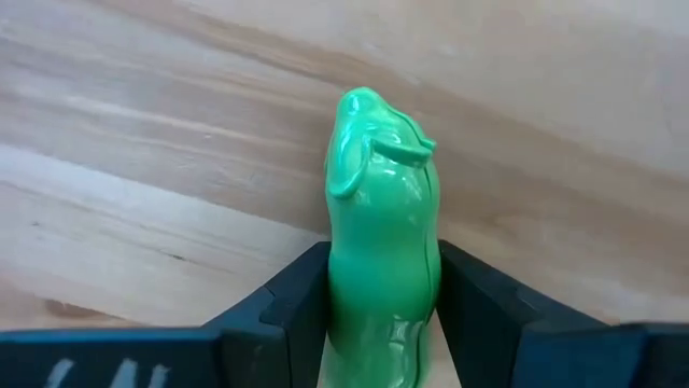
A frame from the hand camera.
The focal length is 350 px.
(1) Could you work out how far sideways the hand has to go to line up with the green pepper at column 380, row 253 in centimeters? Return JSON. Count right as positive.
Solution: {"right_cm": -0.4}
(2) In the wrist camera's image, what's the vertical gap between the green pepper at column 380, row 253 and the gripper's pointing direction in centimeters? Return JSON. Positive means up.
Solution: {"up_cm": 1.6}
